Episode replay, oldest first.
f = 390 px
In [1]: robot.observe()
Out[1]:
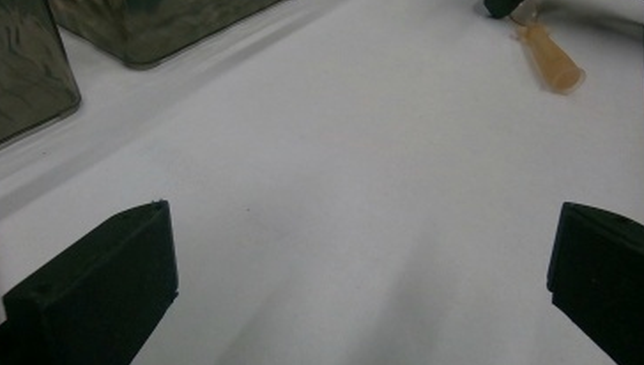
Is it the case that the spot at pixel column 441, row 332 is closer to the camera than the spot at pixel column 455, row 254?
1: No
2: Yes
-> 2
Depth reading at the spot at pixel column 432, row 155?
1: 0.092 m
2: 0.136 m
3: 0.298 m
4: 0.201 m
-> 4
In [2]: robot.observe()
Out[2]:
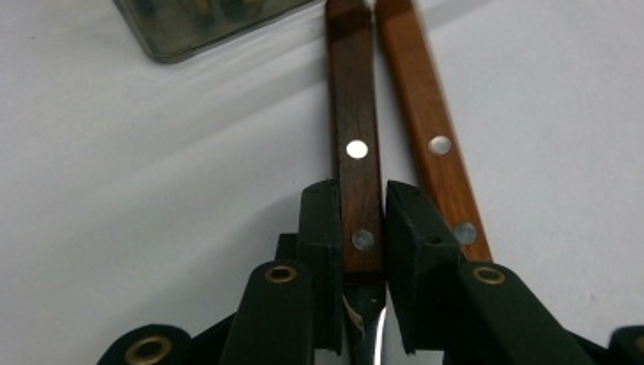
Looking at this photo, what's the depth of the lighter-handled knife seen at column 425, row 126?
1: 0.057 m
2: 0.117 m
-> 2
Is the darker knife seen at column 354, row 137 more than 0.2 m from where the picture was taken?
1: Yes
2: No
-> 2
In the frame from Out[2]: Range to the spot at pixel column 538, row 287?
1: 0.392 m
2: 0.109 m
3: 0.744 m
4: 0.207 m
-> 2
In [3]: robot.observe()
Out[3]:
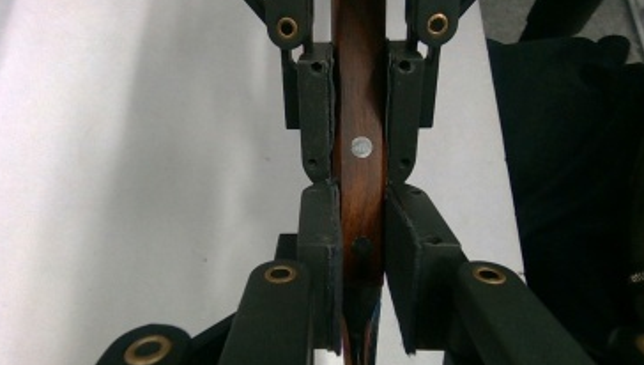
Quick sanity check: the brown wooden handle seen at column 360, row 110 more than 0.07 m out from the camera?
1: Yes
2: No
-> 1
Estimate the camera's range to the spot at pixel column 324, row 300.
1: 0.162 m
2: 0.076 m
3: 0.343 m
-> 2
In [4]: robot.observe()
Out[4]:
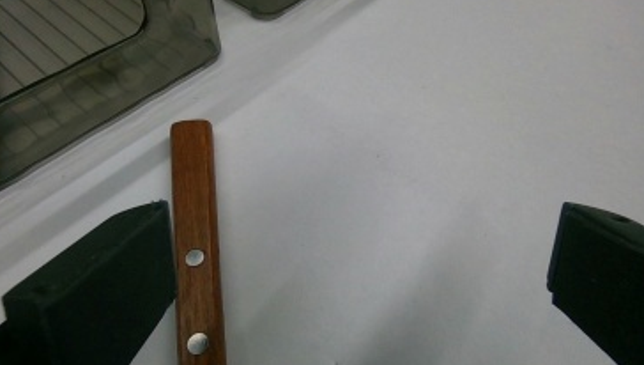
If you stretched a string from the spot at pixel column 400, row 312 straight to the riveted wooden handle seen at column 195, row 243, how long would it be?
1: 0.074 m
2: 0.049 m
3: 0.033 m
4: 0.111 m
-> 1
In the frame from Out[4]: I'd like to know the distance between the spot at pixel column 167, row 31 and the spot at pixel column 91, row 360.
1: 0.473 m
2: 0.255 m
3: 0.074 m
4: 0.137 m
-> 4
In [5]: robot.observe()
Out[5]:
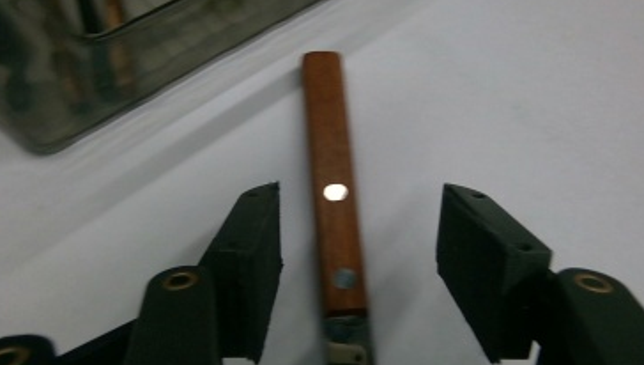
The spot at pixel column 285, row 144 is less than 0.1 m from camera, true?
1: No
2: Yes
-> 1
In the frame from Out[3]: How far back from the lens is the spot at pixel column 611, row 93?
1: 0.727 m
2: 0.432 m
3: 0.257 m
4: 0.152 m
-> 3
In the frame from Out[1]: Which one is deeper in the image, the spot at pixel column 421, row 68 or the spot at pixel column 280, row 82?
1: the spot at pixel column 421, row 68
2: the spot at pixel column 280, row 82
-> 1
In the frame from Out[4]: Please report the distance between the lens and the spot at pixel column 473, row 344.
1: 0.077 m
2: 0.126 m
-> 2
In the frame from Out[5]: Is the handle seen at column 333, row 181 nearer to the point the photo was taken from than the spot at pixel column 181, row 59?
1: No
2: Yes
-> 2
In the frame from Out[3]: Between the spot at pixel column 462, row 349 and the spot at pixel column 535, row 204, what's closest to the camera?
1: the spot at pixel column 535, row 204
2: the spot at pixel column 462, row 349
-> 2
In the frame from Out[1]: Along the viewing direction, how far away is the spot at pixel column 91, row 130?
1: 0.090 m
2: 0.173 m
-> 2
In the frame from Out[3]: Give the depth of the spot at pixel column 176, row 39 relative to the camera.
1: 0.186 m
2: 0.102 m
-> 1
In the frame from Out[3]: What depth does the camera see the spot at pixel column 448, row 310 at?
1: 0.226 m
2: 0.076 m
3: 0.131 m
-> 2
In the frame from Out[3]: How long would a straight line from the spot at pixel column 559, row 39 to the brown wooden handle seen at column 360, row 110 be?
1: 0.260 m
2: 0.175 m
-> 1
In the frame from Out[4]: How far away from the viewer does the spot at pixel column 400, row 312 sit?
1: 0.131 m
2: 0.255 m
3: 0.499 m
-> 1
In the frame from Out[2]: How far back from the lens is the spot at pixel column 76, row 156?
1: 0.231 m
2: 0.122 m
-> 2
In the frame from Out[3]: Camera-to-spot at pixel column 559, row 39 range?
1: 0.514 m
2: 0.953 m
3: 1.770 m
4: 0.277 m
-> 4
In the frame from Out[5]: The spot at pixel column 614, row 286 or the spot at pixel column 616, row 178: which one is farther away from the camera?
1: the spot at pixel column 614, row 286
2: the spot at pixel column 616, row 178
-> 2
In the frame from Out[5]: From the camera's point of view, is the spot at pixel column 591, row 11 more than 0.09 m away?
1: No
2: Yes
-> 2
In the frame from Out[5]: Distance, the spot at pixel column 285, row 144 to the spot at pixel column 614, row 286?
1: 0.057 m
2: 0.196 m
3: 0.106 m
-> 3
